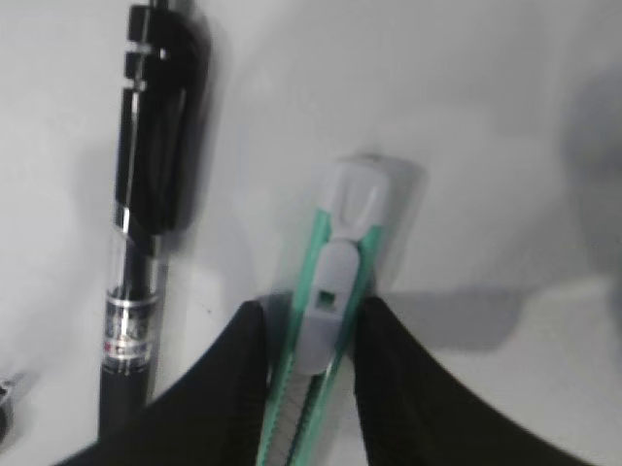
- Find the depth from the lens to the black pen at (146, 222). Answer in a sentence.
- In camera coordinates, the black pen at (146, 222) has a depth of 10.7 cm.
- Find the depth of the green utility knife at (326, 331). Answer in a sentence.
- In camera coordinates, the green utility knife at (326, 331) has a depth of 10.6 cm.
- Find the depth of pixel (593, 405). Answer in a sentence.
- In camera coordinates, pixel (593, 405) has a depth of 11.9 cm.
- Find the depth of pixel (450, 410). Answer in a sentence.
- In camera coordinates, pixel (450, 410) has a depth of 7.2 cm.
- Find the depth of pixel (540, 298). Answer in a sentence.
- In camera coordinates, pixel (540, 298) has a depth of 11.3 cm.
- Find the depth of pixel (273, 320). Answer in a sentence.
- In camera coordinates, pixel (273, 320) has a depth of 12.0 cm.
